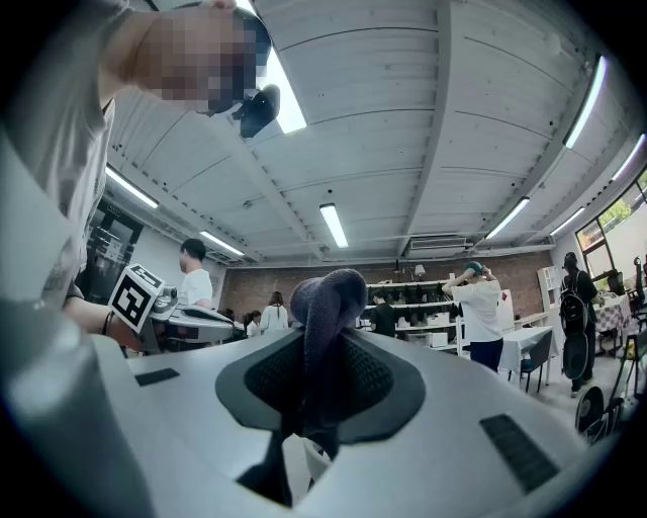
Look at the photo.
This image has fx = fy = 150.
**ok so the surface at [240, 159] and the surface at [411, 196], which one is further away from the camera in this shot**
The surface at [411, 196].

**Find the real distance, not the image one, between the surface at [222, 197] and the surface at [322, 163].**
~1.79 m.

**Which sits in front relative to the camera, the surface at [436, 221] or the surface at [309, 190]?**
The surface at [309, 190].

